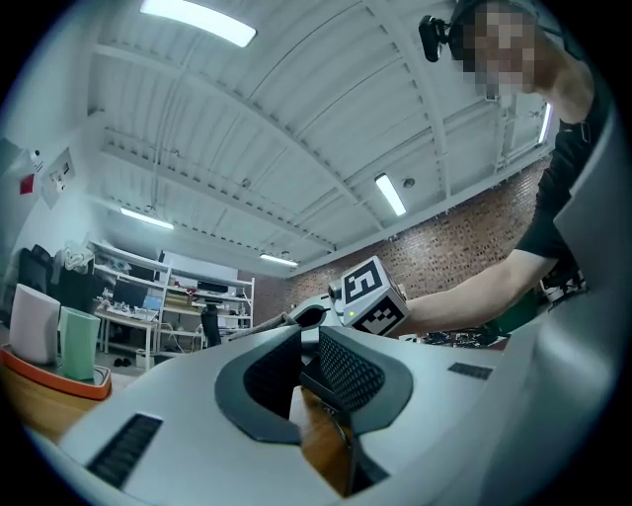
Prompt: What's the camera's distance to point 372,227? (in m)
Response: Estimated at 3.9 metres.

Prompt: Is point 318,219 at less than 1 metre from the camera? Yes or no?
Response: No.

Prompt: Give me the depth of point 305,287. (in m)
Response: It's roughly 4.9 metres from the lens.

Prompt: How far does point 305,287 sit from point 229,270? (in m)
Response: 2.7 metres

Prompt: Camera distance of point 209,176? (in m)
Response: Roughly 1.9 metres from the viewpoint.

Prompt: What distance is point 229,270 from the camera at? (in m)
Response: I'd estimate 4.7 metres.

